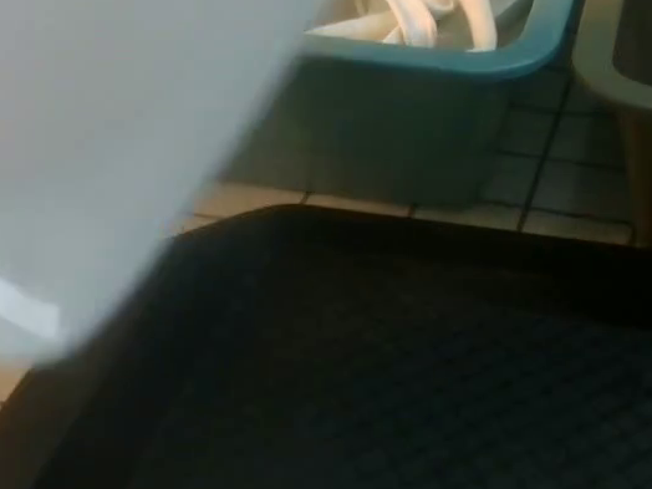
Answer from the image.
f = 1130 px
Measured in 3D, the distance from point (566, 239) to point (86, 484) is 201 mm.
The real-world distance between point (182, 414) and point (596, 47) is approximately 201 mm.
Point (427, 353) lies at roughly 425 mm from the camera.
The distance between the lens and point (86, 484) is 375 mm.
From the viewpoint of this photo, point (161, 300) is 424 mm away.
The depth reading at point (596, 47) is 411 mm.
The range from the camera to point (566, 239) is 444 mm.
